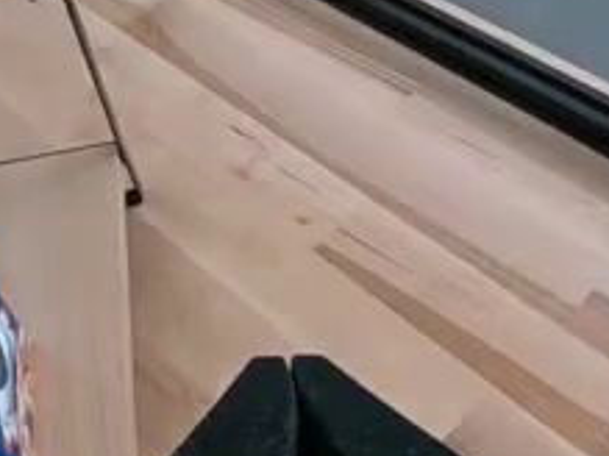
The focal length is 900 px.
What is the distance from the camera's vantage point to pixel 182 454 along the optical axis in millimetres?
76

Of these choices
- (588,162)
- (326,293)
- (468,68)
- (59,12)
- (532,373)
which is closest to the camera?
(532,373)

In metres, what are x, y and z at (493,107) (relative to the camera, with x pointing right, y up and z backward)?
(0.103, 0.067, -0.514)

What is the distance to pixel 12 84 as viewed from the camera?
56.0cm

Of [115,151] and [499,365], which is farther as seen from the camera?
[115,151]

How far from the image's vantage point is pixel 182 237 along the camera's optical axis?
482mm

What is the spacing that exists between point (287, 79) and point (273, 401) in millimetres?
464

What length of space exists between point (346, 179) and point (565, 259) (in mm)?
120

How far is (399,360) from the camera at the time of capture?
0.431m

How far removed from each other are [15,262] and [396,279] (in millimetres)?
188

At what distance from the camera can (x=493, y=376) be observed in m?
0.422

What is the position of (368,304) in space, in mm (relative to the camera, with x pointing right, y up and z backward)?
(30, -38, -449)

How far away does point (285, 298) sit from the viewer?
0.455 m

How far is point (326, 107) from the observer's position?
1.722 feet

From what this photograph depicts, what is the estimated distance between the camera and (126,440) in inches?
14.56

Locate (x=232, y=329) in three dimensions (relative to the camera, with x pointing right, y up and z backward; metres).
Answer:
(-0.037, -0.050, -0.447)

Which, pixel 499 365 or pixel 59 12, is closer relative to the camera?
pixel 499 365

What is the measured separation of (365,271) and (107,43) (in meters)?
0.241

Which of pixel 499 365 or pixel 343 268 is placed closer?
pixel 499 365

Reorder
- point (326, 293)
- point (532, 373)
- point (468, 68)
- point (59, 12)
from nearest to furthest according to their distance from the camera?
point (532, 373)
point (326, 293)
point (468, 68)
point (59, 12)

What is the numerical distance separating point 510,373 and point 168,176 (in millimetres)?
213

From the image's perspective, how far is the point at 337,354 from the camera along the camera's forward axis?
17.12 inches

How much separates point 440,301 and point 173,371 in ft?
0.440
